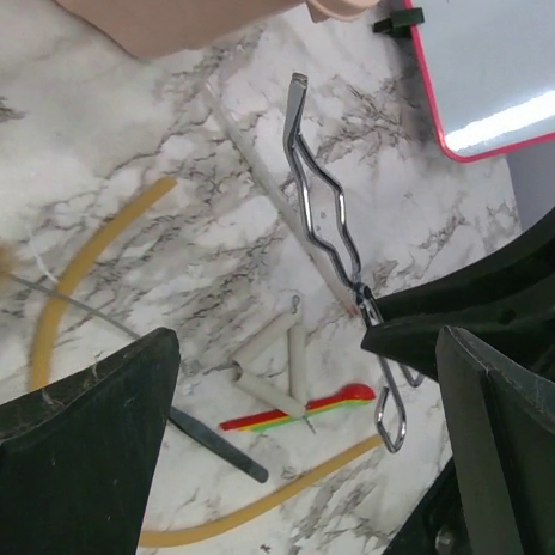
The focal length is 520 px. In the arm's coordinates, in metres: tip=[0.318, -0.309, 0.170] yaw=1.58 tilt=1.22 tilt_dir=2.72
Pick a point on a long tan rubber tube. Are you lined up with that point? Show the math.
Long tan rubber tube: pixel (67, 288)
Spot straight below the gripper: (75, 346)
Gap right in the image ≈ -0.006 m
Gap up in the image ≈ 0.027 m
Image right, in the arm's axes = (cos(yaw), sin(yaw)) = (cos(1.58), sin(1.58)) = (-0.009, 1.000)
Image up, in the arm's axes = (-sin(yaw), cos(yaw)) = (-1.000, -0.009)
Move = gap right * image right + gap up * image up = -0.006 * (-0.009, 1.000) + 0.027 * (-1.000, -0.009) = (-0.027, -0.006) m
New position = tip + move = (0.318, -0.309) + (-0.027, -0.006) = (0.291, -0.315) m
Distance to move = sqrt((-0.027)^2 + (-0.006)^2) = 0.028 m
Lined up (within 0.02 m)? 0.028 >= 0.02, so no
